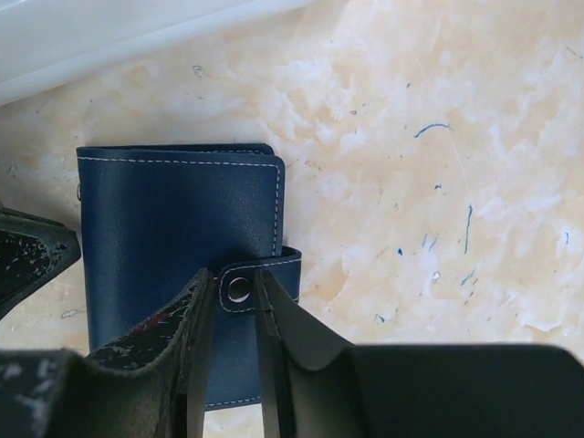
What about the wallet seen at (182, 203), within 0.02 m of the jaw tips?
No
